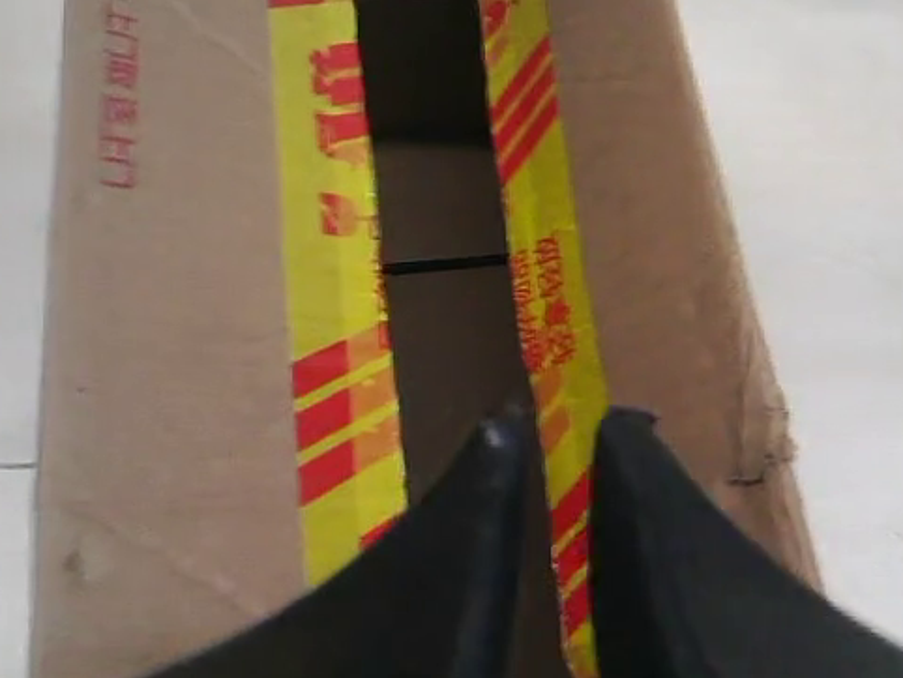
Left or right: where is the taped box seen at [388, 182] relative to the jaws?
left
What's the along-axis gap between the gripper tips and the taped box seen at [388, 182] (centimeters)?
38.7cm
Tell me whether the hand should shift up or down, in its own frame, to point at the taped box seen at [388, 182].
down
